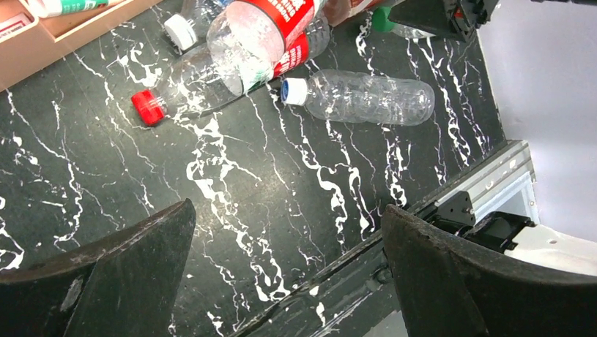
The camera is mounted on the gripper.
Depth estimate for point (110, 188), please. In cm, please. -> 32.4 cm, roughly.
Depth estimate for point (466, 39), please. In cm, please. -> 32.1 cm, roughly.
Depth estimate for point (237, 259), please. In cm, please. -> 38.9 cm, roughly.
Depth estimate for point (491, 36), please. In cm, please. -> 56.5 cm, roughly.
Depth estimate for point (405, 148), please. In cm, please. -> 49.9 cm, roughly.
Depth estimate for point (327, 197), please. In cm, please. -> 44.1 cm, roughly.
